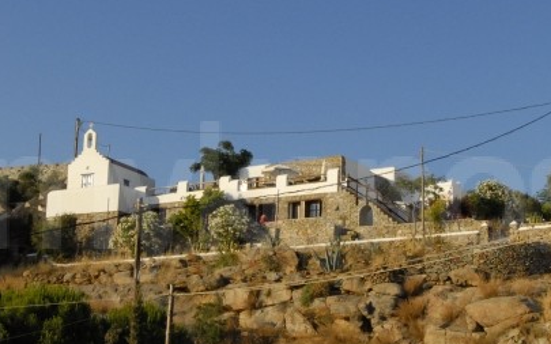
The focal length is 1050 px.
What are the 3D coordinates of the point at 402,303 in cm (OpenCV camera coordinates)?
(385, 402, 3172)

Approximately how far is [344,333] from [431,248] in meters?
7.23

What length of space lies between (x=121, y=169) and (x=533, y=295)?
27210 mm

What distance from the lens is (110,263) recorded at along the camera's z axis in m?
42.3

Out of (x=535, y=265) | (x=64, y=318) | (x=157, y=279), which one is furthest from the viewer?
(x=157, y=279)

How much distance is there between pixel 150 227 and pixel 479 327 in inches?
786

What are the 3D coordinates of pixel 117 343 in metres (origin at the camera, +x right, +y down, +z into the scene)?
(-4.00, 4.35, 26.65)

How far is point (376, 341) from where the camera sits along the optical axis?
1170 inches

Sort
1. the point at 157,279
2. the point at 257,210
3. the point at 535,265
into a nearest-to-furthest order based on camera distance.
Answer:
1. the point at 535,265
2. the point at 157,279
3. the point at 257,210

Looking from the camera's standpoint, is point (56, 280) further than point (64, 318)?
Yes

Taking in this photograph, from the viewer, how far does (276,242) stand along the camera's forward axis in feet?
138

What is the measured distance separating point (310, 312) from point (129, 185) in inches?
874

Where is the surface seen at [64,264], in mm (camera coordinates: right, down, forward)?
(-8849, 3894, 44332)

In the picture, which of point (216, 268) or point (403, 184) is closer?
point (216, 268)

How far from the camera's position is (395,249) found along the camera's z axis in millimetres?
37306

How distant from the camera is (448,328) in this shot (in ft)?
96.0

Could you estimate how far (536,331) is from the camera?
2738 centimetres

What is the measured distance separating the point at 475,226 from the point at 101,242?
17.8 meters

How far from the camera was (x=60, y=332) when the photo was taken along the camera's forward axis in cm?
2679

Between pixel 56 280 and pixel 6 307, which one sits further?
pixel 56 280

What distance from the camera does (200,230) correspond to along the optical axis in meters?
44.1

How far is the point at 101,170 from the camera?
51.5 m

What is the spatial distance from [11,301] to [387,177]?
25.2m
